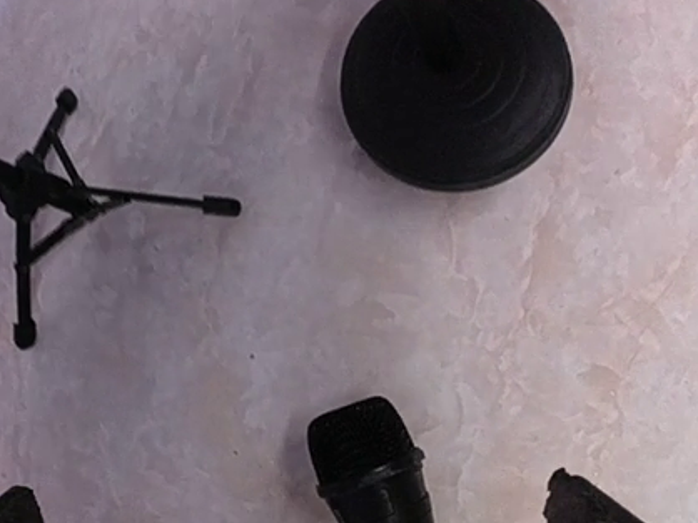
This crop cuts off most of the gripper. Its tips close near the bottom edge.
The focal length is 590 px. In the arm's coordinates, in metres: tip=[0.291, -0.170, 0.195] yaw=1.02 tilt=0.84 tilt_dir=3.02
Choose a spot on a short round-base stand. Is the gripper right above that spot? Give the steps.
Short round-base stand: pixel (456, 119)
Where the gripper would land: (464, 438)
Offset right in the picture ≈ 0.015 m
Offset up in the picture ≈ 0.140 m
Picture right, in the arm's axes = (cos(yaw), sin(yaw)) = (cos(1.02), sin(1.02)) = (0.523, 0.852)
Picture up, in the arm's axes = (-sin(yaw), cos(yaw)) = (-0.852, 0.523)
Move = offset right × picture right + offset up × picture up = 0.015 × (0.523, 0.852) + 0.140 × (-0.852, 0.523) = (-0.111, 0.086) m
New position = tip + move = (0.291, -0.170) + (-0.111, 0.086) = (0.180, -0.084) m
Distance to move = √((-0.111)² + 0.086²) = 0.140 m
Lined up (within 0.02 m)? 0.140 ≥ 0.02, so no
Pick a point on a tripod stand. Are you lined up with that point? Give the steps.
Tripod stand: pixel (29, 187)
Where the gripper would land: (464, 438)
Offset right in the picture ≈ -0.216 m
Offset up in the picture ≈ 0.137 m
Picture right, in the arm's axes = (cos(yaw), sin(yaw)) = (cos(1.02), sin(1.02)) = (0.523, 0.852)
Picture up, in the arm's axes = (-sin(yaw), cos(yaw)) = (-0.852, 0.523)
Move = offset right × picture right + offset up × picture up = -0.216 × (0.523, 0.852) + 0.137 × (-0.852, 0.523) = (-0.230, -0.112) m
New position = tip + move = (0.291, -0.170) + (-0.230, -0.112) = (0.061, -0.282) m
Distance to move = √((-0.230)² + (-0.112)²) = 0.256 m
Lined up (within 0.02 m)? 0.256 ≥ 0.02, so no
